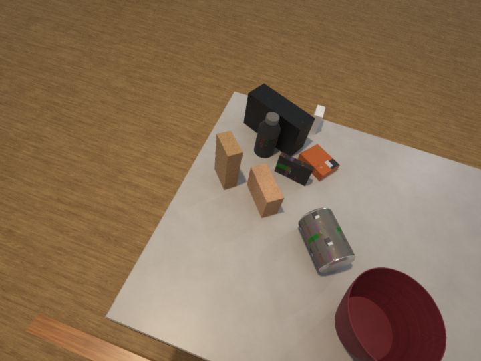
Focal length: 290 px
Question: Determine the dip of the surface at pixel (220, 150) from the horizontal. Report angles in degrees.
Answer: 90

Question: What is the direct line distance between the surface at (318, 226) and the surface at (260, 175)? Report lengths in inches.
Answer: 6.2

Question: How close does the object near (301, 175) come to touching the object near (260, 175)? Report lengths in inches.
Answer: 1.7

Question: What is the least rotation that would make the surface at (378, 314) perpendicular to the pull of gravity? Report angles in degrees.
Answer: 0

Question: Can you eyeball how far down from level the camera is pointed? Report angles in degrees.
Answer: 55

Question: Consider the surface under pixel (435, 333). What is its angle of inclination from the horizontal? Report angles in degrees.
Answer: 81

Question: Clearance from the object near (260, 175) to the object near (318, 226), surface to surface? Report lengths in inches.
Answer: 1.9

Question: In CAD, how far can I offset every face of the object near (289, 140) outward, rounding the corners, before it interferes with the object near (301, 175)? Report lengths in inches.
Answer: 1.8

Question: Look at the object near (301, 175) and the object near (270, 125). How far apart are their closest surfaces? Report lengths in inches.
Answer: 1.4

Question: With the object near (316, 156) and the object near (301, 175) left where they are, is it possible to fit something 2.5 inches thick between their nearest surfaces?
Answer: no

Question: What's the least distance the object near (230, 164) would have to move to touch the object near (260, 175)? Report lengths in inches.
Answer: 0.9

